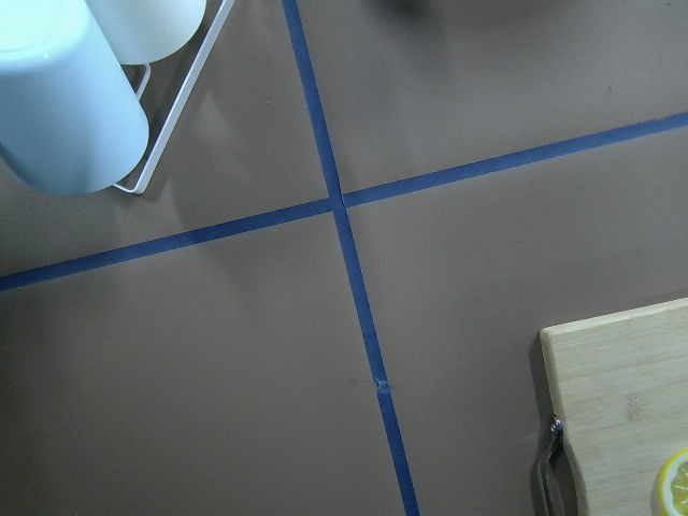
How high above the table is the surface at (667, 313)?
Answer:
0.6 inches
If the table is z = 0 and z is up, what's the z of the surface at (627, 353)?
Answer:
0.6 inches
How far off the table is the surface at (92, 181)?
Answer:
4.0 inches
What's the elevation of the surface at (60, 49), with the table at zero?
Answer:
5.9 inches
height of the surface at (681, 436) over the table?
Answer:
0.7 inches
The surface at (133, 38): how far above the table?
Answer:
4.1 inches
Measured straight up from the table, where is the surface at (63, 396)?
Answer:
0.0 inches
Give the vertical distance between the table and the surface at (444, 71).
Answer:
0.0 inches
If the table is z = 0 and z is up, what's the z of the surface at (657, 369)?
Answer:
0.6 inches
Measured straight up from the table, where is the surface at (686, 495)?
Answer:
0.8 inches
